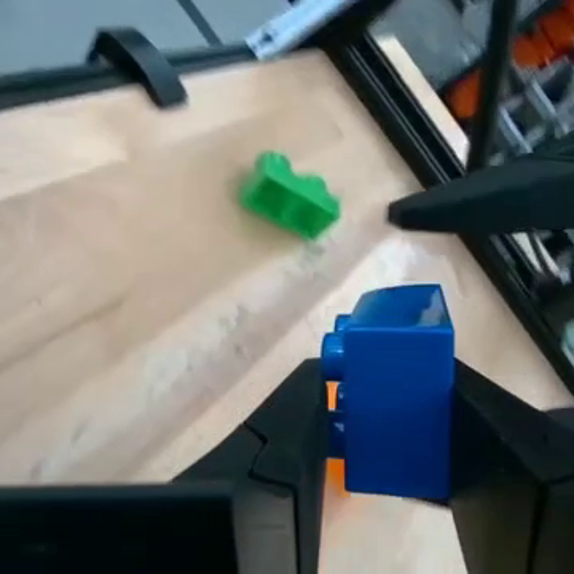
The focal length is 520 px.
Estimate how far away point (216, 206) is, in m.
0.331
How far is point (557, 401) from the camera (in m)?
0.530
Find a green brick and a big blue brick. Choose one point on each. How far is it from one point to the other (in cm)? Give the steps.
Green brick: at (287, 196), depth ~ 34.5 cm
Big blue brick: at (386, 349), depth ~ 9.0 cm
Gap in the image plane ~ 8.1 cm
Depth gap = 34.5 - 9.0 = 25.5 cm
Total distance = sqrt(gap in the image plane**2 + depth gap**2) = sqrt(8.1**2 + 25.5**2) = 26.8 cm
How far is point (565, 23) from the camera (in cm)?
217.3
